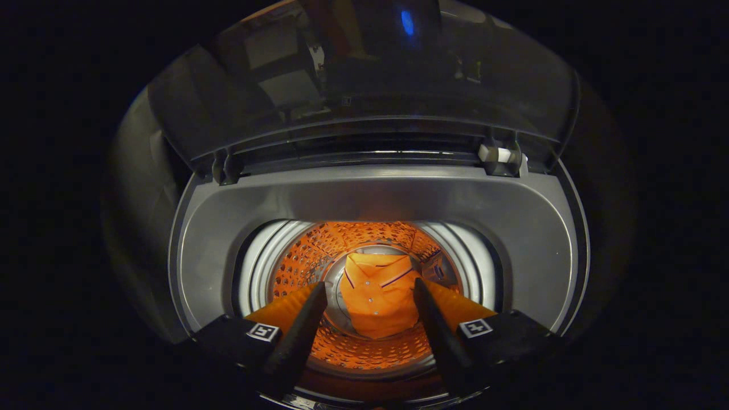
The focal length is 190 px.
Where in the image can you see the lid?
(364,80)

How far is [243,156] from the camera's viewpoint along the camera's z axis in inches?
5.24

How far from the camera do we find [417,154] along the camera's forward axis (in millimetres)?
116

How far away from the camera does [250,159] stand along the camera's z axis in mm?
135

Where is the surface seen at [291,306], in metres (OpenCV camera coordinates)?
(-0.053, 0.073, 0.102)

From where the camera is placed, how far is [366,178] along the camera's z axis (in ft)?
0.371

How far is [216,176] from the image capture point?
0.126 meters

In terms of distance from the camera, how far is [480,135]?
98 mm

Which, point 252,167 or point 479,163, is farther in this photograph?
point 252,167

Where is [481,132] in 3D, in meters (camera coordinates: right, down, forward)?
(0.073, -0.060, 0.096)

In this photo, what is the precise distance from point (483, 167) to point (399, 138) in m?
0.062

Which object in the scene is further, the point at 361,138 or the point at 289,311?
the point at 361,138

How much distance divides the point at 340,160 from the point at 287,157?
49 millimetres

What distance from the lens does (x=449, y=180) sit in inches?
4.19

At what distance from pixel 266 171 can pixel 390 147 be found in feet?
0.328

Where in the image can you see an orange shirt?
(377,301)

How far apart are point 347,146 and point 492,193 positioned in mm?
108

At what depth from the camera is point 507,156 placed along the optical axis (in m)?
0.095

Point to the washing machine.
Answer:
(376, 199)

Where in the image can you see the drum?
[319,250]
